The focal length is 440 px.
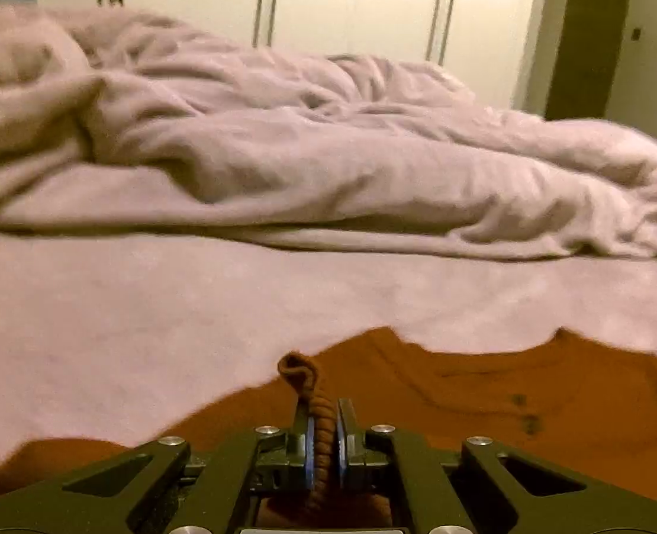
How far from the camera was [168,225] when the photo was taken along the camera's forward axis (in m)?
0.464

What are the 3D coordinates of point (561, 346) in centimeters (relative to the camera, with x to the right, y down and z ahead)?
(20.5, 6.6, 34.6)

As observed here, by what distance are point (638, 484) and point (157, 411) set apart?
0.328 meters

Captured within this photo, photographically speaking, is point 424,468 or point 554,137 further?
point 554,137

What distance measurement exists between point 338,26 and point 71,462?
6.666 feet

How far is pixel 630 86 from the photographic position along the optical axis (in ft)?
7.586

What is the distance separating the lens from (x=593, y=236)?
1.812 feet

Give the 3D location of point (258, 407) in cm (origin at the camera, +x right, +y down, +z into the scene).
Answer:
(-4.3, 8.7, 26.4)

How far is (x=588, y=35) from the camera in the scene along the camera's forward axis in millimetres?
2753

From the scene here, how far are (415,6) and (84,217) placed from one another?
6.136 feet

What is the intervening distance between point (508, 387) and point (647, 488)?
0.134 m

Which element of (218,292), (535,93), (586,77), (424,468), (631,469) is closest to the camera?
(424,468)

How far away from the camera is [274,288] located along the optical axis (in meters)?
0.398

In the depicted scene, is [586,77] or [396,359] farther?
[586,77]

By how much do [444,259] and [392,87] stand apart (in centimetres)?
52.3

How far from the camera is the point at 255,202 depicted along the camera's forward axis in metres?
0.467

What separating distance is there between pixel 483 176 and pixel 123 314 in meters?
0.426

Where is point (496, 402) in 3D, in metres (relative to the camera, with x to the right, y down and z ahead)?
(0.118, 0.092, 0.283)

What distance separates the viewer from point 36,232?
43.3 cm

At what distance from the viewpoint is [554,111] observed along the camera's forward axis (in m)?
3.345

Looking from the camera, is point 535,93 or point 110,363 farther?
point 535,93

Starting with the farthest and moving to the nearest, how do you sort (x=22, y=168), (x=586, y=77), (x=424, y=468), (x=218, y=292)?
(x=586, y=77) > (x=22, y=168) > (x=218, y=292) > (x=424, y=468)

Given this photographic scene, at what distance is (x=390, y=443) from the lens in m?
0.096
